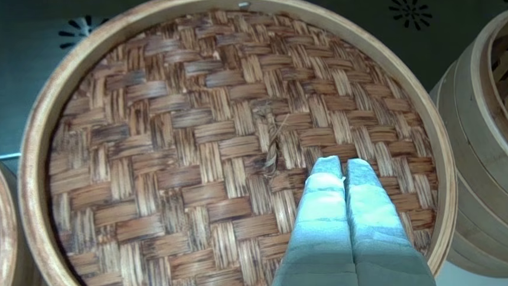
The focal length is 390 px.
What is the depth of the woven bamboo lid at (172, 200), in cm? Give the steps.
Actual size: about 26.5 cm
Edges: (41, 270), (412, 73)
Size in pixels = sqrt((412 - 41)^2 + (270 - 73)^2) = 420 px
Depth = focal length * actual size / size in pixels = 390 * 26.5 / 420 = 24.6 cm
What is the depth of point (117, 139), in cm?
22.8
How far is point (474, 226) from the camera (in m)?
0.400
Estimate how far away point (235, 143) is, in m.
0.235
